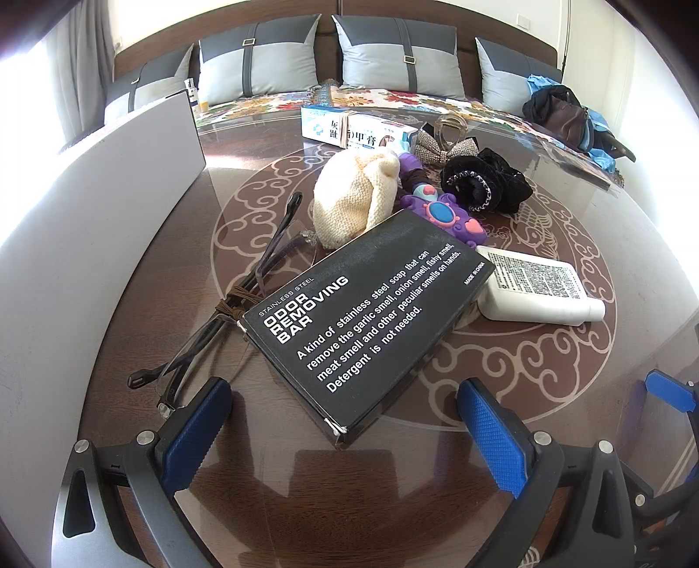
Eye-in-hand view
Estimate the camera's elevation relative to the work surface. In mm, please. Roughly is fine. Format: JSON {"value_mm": 116}
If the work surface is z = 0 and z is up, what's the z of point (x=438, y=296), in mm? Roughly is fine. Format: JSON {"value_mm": 34}
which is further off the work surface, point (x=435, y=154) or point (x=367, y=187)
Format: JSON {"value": "point (x=367, y=187)"}
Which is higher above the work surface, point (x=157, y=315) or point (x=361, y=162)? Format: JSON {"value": "point (x=361, y=162)"}
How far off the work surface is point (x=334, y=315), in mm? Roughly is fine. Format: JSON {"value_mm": 34}
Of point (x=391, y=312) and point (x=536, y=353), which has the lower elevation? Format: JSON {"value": "point (x=536, y=353)"}
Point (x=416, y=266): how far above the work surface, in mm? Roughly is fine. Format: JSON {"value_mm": 35}
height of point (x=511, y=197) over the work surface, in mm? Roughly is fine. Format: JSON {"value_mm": 19}
